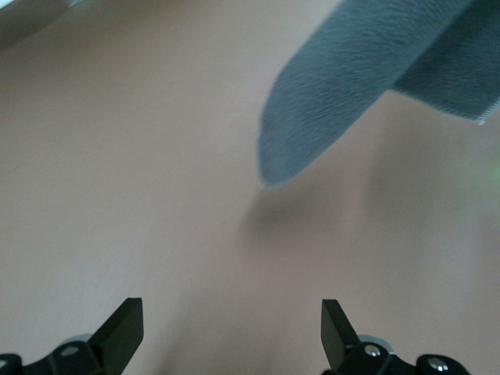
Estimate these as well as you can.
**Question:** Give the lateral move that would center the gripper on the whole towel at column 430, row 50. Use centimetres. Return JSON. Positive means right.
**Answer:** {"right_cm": 12.8}

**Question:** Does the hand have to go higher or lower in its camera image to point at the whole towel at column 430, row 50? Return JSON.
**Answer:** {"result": "up"}

